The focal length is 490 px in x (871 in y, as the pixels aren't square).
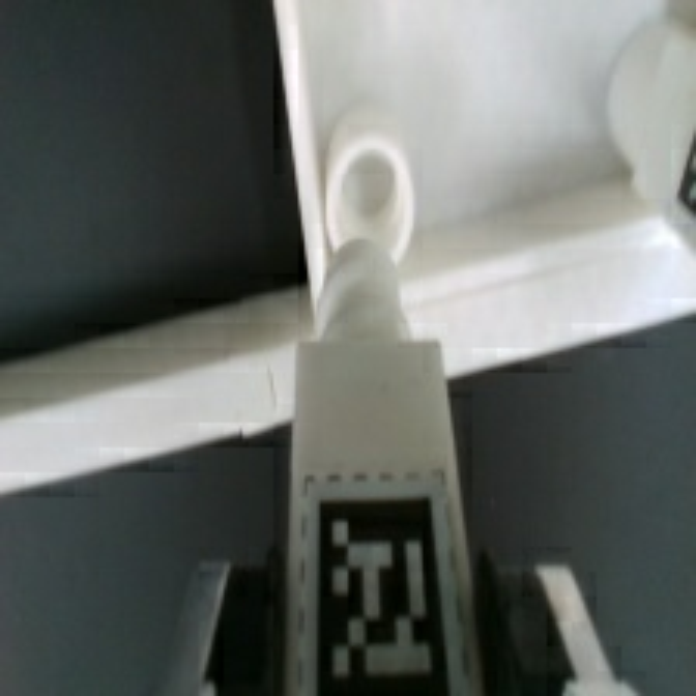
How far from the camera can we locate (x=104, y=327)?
0.22 metres

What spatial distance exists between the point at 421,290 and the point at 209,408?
8.9 cm

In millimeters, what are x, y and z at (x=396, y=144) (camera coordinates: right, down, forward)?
(16, -41, 178)

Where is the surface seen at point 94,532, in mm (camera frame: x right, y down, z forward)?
(-131, 54, 250)

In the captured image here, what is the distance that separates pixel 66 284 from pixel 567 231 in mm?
208

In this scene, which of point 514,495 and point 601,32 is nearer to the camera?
point 601,32

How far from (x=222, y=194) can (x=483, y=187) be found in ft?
0.36

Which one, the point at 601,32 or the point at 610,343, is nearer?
the point at 601,32

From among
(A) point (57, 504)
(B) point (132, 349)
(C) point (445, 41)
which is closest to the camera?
(C) point (445, 41)

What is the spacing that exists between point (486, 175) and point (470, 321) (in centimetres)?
3.7

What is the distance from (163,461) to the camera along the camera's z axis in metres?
0.24

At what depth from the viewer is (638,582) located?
269 mm

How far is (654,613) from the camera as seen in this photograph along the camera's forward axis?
0.904 feet

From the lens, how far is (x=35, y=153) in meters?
0.20

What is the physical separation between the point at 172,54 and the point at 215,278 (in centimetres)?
5.4

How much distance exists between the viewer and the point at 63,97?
0.19m

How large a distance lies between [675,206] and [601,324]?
4.1cm

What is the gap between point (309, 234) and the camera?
0.600 ft

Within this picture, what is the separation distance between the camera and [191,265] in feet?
0.70

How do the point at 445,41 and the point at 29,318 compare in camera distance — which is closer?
the point at 445,41

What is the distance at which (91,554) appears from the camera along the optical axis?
0.25 metres

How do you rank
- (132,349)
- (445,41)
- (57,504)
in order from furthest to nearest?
(57,504)
(132,349)
(445,41)

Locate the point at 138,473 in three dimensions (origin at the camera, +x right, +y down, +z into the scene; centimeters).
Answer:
(-10.5, 3.6, 24.1)
